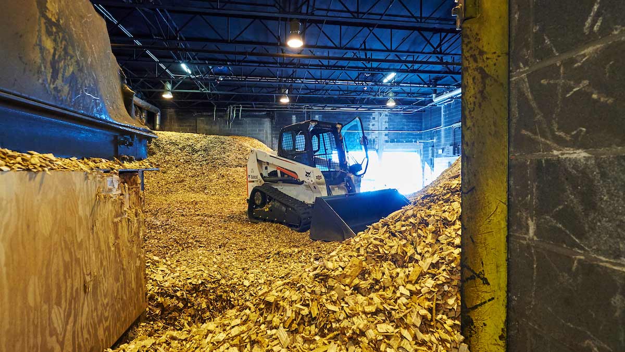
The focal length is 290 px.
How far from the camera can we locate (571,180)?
44.3 inches

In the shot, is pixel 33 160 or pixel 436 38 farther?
pixel 436 38

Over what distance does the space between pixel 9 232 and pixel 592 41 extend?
2553mm

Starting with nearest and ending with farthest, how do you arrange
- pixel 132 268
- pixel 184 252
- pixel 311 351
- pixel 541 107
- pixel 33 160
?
pixel 541 107
pixel 33 160
pixel 311 351
pixel 132 268
pixel 184 252

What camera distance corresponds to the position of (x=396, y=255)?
2.55m

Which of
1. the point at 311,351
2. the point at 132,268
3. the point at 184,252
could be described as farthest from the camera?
the point at 184,252

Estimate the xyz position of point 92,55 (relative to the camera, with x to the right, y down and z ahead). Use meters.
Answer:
(-1.90, -1.04, 2.56)

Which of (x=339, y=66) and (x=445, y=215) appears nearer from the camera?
(x=445, y=215)

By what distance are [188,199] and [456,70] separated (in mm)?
12870

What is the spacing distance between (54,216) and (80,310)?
66cm

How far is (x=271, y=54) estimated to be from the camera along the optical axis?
997 centimetres

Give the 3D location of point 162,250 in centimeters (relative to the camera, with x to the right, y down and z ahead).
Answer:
(-237, 117, 464)

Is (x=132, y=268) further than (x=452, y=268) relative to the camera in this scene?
Yes

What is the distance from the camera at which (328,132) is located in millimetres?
7688

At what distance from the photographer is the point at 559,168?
1.17 metres

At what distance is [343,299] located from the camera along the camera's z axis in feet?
7.46

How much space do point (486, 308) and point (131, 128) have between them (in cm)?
327

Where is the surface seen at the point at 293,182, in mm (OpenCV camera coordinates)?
(-463, 165, 7184)

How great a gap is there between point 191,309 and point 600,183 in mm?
3646

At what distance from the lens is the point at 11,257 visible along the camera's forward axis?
4.61ft

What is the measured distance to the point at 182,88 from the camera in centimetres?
1777

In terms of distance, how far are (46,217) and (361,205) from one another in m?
5.06

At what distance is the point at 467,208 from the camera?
1604 millimetres
